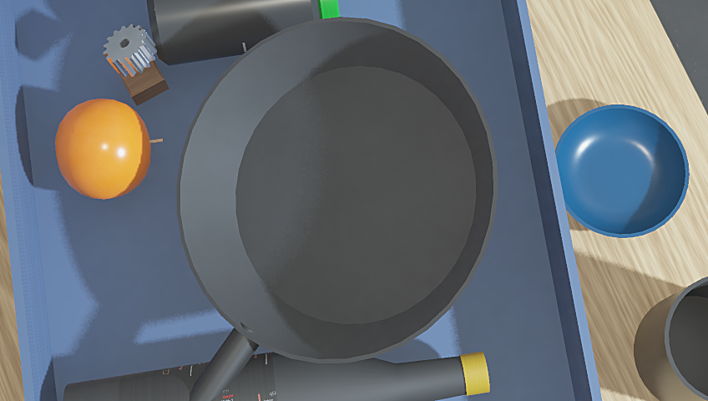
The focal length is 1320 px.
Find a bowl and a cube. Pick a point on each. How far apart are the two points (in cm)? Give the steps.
Bowl: at (622, 170), depth ~ 103.2 cm
Cube: at (145, 83), depth ~ 101.9 cm
Difference across the image ~ 37.5 cm
Depth difference = 103.2 - 101.9 = 1.3 cm
Total distance = sqrt(difference across the image**2 + depth difference**2) = sqrt(37.5**2 + 1.3**2) = 37.5 cm
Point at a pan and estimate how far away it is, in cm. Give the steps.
Location: (334, 195)
Edge pixels: (326, 18), (348, 362)
Size in the image = sqrt((348 - 326)**2 + (362 - 18)**2) = 345 px
Actual size ~ 23.8 cm
Depth = focal length * actual size / size in the image = 1320 * 23.8 / 345 = 91.1 cm
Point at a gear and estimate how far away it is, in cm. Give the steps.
Location: (129, 50)
Edge pixels: (111, 65), (148, 35)
Size in the image = sqrt((148 - 111)**2 + (65 - 35)**2) = 48 px
Actual size ~ 3.5 cm
Depth = focal length * actual size / size in the image = 1320 * 3.5 / 48 = 96.2 cm
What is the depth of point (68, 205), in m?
1.030
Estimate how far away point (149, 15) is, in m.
0.992
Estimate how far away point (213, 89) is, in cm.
95.3
